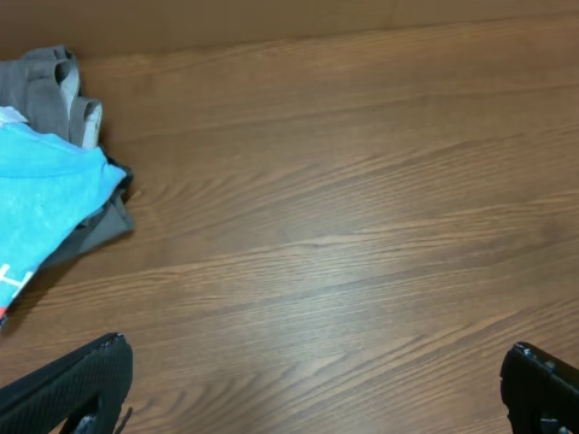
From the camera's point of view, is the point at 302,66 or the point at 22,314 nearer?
the point at 22,314

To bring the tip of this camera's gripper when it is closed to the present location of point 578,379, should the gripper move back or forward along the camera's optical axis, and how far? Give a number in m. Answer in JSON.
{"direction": "back", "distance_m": 0.027}

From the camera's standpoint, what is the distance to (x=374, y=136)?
63.6cm

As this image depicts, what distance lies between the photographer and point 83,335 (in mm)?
515

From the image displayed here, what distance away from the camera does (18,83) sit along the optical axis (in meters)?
0.53

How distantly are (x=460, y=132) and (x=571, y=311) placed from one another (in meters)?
0.33

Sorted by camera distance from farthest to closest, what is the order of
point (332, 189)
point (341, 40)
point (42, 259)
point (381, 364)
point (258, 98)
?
1. point (341, 40)
2. point (258, 98)
3. point (332, 189)
4. point (381, 364)
5. point (42, 259)

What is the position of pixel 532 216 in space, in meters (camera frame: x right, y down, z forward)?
(0.389, -0.001, 0.596)

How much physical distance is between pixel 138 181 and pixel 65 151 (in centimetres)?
11.2

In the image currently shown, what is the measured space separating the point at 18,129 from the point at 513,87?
76.8cm

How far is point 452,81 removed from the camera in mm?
683

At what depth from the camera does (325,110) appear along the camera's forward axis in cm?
65.0

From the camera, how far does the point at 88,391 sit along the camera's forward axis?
82 millimetres

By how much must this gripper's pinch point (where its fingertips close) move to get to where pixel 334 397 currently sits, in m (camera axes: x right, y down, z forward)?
(0.052, 0.198, 0.402)

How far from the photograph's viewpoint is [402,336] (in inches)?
20.67

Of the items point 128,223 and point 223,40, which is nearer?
point 128,223

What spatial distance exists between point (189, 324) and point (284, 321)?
0.12 metres

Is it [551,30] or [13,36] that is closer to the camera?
[13,36]

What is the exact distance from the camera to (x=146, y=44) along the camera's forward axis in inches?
25.81

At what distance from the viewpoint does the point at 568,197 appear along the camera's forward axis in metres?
0.61

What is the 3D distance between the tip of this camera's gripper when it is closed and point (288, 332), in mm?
445

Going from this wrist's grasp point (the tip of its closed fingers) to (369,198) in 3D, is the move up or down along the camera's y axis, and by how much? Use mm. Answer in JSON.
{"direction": "up", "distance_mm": 63}

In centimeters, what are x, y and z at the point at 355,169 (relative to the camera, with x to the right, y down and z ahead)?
(10.5, -7.5, 61.3)

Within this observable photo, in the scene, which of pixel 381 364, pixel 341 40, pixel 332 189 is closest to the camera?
pixel 381 364

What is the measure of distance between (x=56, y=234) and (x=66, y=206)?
0.111 feet

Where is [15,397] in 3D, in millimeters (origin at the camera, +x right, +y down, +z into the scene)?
(-44, 29, 66)

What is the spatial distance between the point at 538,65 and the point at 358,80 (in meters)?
0.36
